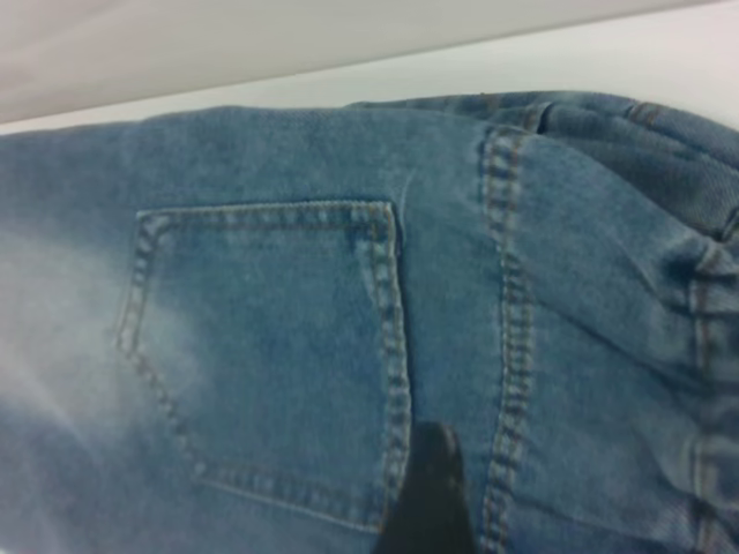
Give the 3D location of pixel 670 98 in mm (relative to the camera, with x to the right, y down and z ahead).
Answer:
(120, -72, 277)

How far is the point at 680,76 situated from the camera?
10.95 inches

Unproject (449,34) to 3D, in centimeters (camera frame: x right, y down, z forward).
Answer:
(4.4, -12.8, 36.2)

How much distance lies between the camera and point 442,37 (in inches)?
14.36

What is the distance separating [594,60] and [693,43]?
0.040 m

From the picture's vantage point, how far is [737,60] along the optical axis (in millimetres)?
265

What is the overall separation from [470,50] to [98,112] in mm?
371

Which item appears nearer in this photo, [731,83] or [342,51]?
[731,83]

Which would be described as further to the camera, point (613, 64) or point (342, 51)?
point (342, 51)

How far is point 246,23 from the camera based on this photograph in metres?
0.448

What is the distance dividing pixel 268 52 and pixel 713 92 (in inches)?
11.15

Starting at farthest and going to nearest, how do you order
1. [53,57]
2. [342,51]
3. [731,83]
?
1. [53,57]
2. [342,51]
3. [731,83]

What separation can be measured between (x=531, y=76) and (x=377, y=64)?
103 millimetres

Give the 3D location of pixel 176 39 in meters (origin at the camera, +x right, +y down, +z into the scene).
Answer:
(-0.129, -0.169, 0.489)

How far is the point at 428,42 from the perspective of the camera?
14.56 inches

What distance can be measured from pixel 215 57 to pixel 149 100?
0.282 ft

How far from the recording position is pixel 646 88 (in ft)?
0.938

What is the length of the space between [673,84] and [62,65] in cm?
49.2

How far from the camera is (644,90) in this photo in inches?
11.24

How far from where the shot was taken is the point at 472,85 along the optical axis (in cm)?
34.4

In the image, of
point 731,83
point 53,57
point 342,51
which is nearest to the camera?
point 731,83

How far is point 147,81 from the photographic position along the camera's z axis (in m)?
0.564
